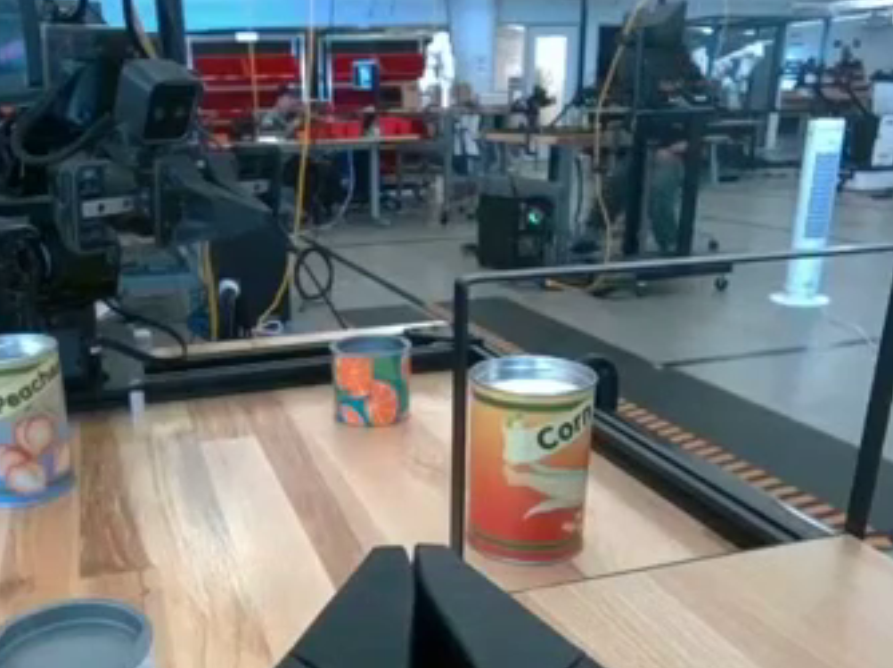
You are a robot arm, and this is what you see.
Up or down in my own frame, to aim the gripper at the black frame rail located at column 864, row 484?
down
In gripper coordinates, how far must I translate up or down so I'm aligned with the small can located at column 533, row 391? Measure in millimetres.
78 down
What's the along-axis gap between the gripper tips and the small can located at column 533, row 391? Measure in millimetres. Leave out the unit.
334
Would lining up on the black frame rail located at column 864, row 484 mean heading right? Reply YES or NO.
YES
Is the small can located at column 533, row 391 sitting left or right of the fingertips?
right
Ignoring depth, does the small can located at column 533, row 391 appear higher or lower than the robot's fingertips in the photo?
higher
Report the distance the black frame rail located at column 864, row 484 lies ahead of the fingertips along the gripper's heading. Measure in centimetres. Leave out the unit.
26.8
